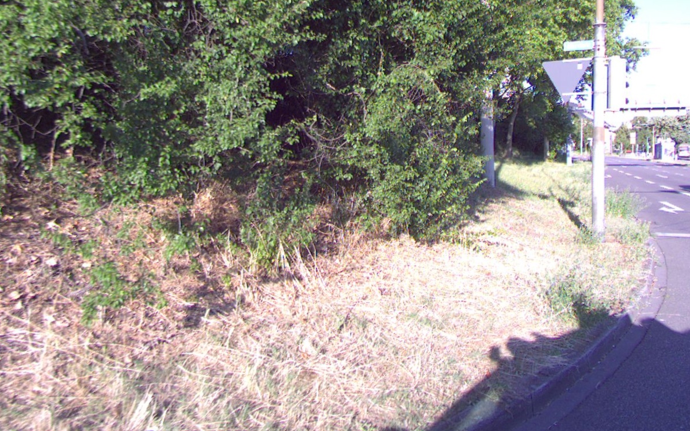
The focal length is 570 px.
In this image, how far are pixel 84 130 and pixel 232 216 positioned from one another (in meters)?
2.42

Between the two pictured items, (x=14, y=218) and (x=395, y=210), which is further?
(x=395, y=210)

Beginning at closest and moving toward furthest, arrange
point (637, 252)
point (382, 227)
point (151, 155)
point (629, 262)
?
point (151, 155) < point (382, 227) < point (629, 262) < point (637, 252)

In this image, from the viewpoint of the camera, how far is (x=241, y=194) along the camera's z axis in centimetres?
528

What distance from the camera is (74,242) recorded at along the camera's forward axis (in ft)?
14.8

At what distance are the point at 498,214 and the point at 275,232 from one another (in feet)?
20.4

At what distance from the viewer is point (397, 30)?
5771 mm

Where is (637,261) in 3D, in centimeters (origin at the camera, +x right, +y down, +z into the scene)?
(394, 58, 803)

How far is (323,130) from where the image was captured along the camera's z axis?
17.5 feet

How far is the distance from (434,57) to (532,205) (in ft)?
29.0

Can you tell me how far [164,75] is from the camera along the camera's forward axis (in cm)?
418

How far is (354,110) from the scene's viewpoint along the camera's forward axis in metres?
5.67

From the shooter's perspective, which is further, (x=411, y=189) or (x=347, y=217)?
(x=411, y=189)

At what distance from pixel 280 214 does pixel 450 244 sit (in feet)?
9.03

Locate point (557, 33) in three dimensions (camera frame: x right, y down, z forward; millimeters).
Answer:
(11294, -9339, 30174)

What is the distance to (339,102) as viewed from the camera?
578 centimetres

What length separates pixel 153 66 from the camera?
13.3 ft

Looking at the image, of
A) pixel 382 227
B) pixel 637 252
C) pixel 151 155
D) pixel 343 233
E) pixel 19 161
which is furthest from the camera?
pixel 637 252

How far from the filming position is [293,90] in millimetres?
5537

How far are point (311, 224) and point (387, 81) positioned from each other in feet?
5.51

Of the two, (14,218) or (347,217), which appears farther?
(347,217)

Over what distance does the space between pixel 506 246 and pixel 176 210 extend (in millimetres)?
4689

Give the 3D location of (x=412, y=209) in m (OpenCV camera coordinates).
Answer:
(0.66, -0.06, 5.61)
